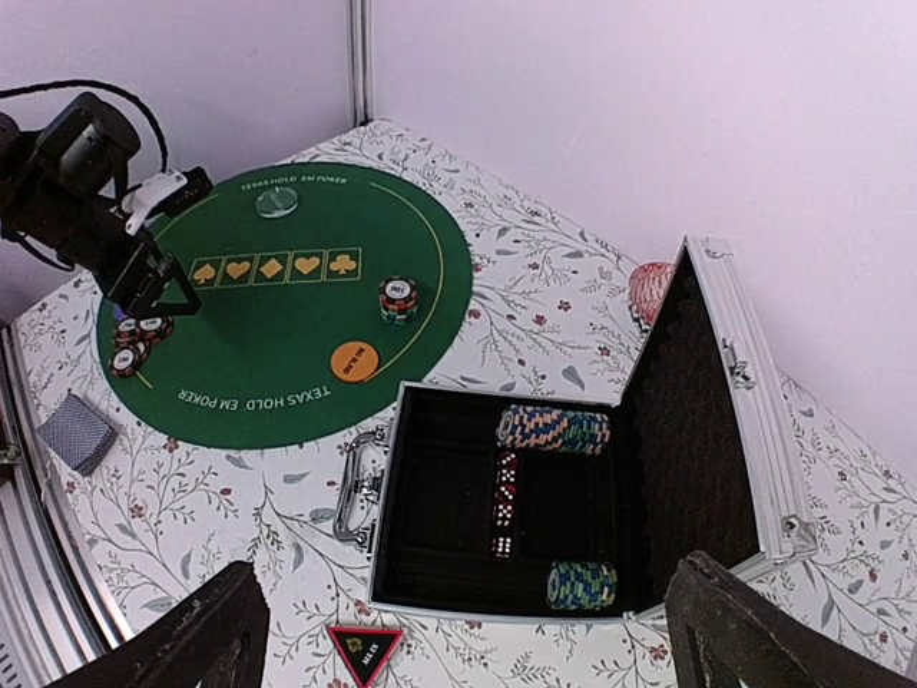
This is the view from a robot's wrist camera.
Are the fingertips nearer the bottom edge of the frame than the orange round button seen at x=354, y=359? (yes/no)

yes

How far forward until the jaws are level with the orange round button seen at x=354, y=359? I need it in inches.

14.8

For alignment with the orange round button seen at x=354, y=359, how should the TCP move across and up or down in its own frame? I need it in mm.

108 left; 138 down

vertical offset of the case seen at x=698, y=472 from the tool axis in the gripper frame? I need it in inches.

4.0 down

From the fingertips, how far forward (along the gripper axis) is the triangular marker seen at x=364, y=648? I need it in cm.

12.8

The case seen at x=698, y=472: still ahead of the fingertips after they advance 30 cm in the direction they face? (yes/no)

no

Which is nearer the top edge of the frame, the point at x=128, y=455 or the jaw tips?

the point at x=128, y=455

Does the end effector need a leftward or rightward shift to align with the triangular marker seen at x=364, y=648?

left

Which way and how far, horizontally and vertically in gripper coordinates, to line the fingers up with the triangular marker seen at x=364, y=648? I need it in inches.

2.9 left; 10.3 down

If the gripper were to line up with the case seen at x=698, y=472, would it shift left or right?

right

